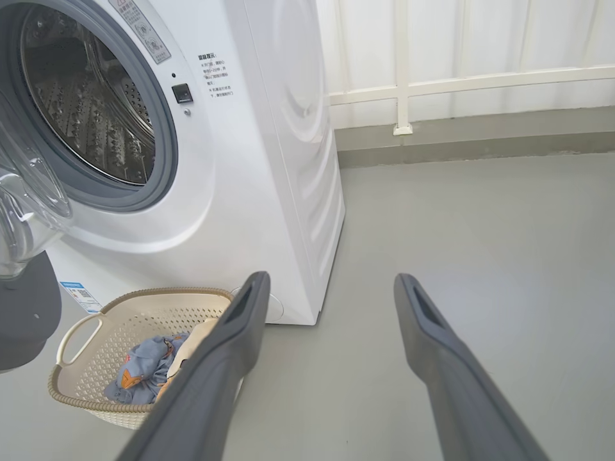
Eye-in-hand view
Q1. Between the spot at column 553, row 135 and the spot at column 563, row 413, what's closest to the camera?
A1. The spot at column 563, row 413, I think.

Q2. Estimate the camera's range to the spot at column 212, row 156. In cm, please.
A2. It's about 44.7 centimetres away.

Q3. What's the depth of the spot at column 491, row 115 in this frame (cm)?
A3. 121.4 centimetres, roughly.

Q4. Which is the more distant of the spot at column 487, row 327 and the spot at column 589, row 169?
A4. The spot at column 589, row 169 is further away.

Q5. camera to the spot at column 303, row 95 distance pls
In cm, please.
A5. Roughly 55.4 centimetres from the viewpoint.

